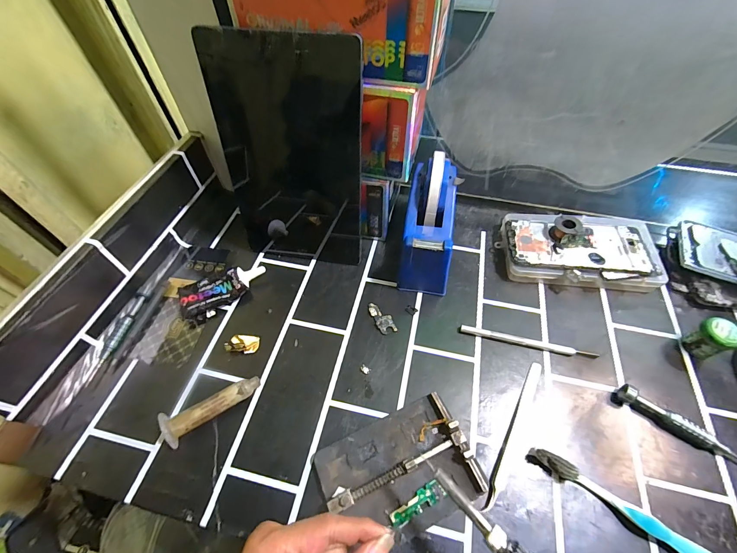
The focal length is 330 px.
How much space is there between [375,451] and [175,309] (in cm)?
27.7

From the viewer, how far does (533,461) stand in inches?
11.41

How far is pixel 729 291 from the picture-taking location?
0.373 m

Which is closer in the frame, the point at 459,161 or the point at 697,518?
the point at 697,518

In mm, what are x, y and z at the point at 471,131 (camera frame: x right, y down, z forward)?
(126, -178, 402)

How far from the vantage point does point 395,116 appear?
310 mm

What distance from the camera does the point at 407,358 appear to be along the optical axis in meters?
0.347

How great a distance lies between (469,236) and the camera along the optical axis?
445 millimetres

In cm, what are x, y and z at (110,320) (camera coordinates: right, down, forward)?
(-28.3, 4.9, 35.9)

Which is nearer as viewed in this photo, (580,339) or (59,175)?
(580,339)

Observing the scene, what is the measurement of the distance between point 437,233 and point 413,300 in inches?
3.30

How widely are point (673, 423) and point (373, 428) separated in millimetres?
270

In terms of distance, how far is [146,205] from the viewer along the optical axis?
0.378 meters

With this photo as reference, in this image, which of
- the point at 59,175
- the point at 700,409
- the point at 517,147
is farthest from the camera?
the point at 59,175

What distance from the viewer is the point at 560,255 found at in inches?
15.18

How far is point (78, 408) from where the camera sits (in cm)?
31.9

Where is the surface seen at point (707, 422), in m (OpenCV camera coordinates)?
(0.318, 0.137, 0.307)

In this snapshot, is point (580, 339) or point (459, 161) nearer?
point (580, 339)

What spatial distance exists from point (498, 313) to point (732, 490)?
232 mm

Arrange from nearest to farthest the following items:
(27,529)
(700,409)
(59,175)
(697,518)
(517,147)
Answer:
(697,518)
(700,409)
(517,147)
(59,175)
(27,529)

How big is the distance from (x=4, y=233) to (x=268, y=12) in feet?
2.163

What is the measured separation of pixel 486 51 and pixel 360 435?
0.399m

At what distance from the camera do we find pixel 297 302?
0.390 metres
